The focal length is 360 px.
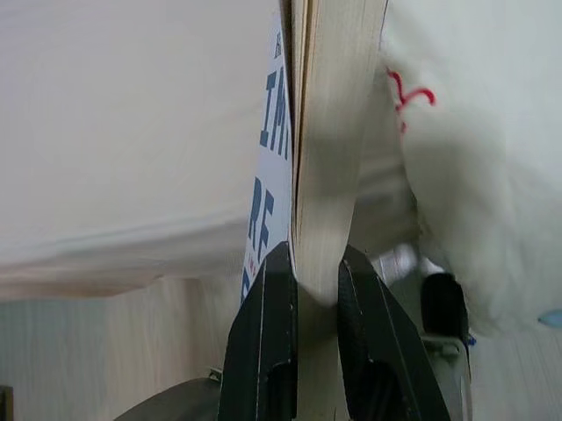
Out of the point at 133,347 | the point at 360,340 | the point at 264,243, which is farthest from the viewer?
the point at 133,347

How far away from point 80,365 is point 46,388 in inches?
6.52

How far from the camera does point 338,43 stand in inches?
2.98

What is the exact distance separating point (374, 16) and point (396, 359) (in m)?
0.070

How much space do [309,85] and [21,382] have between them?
4.148 ft

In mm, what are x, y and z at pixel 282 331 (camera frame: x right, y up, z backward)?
(1, -25, -70)

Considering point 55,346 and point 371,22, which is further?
point 55,346

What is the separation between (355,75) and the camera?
0.078m

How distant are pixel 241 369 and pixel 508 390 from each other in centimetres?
80.9

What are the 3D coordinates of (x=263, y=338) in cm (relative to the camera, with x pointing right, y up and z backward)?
(-0.3, -2.6, -6.9)

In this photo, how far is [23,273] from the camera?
0.364m

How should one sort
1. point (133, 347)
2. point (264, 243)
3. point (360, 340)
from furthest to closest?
point (133, 347)
point (264, 243)
point (360, 340)

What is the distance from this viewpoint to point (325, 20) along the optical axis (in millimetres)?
74

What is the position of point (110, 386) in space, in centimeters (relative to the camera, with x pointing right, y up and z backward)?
(-40.2, -43.1, -84.5)

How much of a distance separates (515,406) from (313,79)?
828mm

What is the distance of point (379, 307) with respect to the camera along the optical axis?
0.075 m

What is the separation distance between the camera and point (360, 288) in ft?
0.257

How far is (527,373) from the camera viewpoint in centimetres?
64.7

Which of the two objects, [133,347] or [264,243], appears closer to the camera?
[264,243]

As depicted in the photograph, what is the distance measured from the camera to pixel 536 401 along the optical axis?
637 millimetres

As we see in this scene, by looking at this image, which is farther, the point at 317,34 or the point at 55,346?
the point at 55,346

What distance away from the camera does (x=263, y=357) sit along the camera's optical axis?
2.60 inches

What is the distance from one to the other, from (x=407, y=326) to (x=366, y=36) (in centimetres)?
6.2
